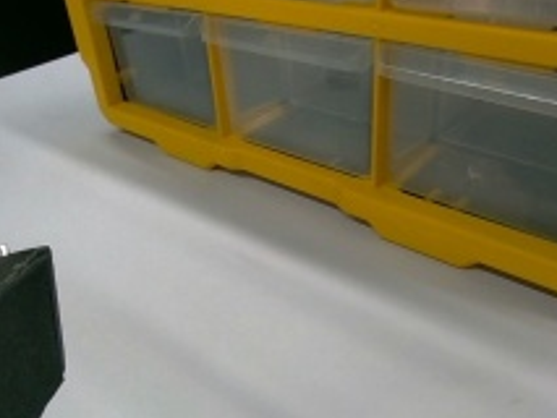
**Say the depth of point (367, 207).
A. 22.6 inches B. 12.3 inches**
B

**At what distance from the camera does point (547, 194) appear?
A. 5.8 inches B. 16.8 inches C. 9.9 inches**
C

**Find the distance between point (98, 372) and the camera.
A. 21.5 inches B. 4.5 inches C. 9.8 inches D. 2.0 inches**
C

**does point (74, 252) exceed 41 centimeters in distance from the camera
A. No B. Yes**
A

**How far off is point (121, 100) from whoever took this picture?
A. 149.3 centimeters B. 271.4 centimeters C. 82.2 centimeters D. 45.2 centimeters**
D

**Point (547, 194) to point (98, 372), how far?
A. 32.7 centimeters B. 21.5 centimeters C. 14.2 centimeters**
B

